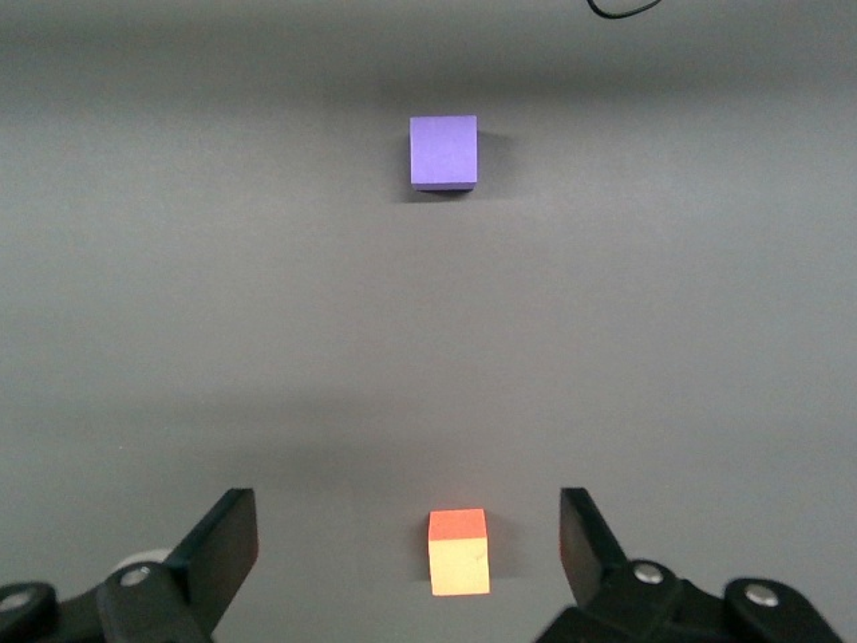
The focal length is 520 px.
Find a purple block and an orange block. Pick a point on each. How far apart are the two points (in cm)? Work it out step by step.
Purple block: at (442, 139), depth ≈ 47.4 cm
Orange block: at (457, 532), depth ≈ 53.9 cm
Gap across the image ≈ 38.6 cm
Depth gap = 53.9 − 47.4 = 6.5 cm
Total distance = √(gap across the image² + depth gap²) = √(38.6² + 6.5²) = 39.1 cm
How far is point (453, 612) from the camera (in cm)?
60.1
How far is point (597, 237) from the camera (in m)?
0.536
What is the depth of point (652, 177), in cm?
52.6
